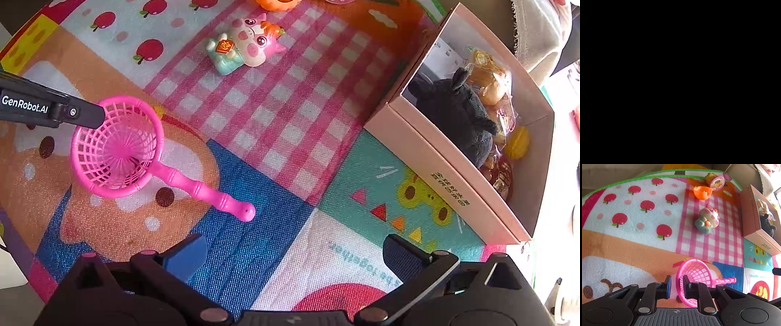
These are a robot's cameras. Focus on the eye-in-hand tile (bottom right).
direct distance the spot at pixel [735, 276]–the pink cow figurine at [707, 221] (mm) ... 149
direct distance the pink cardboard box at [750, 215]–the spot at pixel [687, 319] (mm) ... 316
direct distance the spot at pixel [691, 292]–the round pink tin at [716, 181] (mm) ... 290
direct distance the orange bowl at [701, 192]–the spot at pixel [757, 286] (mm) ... 313
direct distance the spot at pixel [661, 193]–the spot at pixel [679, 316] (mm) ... 235
